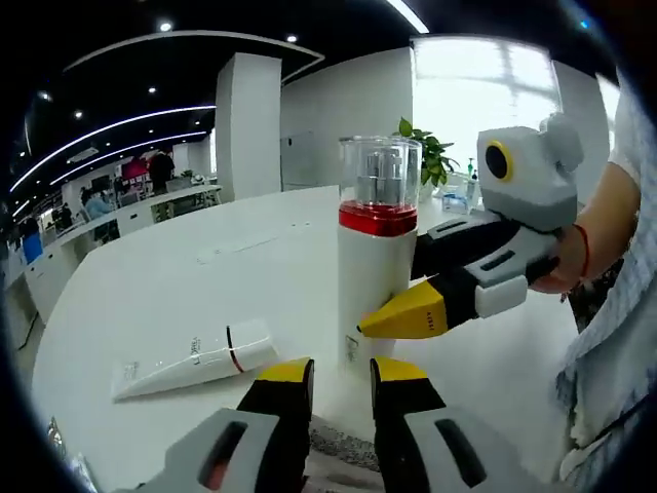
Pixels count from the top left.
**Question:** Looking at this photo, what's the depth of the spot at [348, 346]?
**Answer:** Around 0.141 m.

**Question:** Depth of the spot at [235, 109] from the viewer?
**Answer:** Roughly 1.907 m.

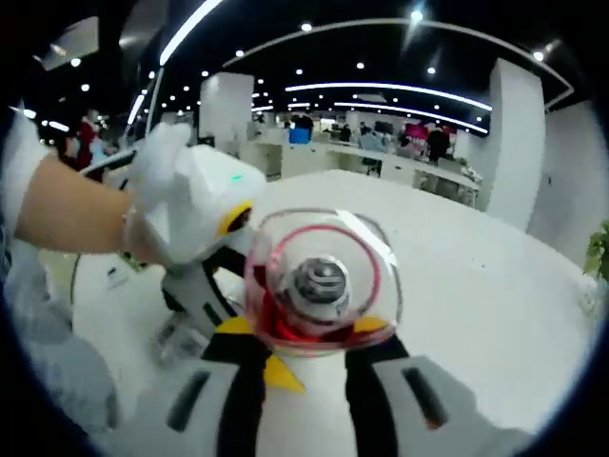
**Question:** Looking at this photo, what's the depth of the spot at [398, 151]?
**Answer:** Around 3.607 m.

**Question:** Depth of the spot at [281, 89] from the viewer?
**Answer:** Roughly 4.669 m.

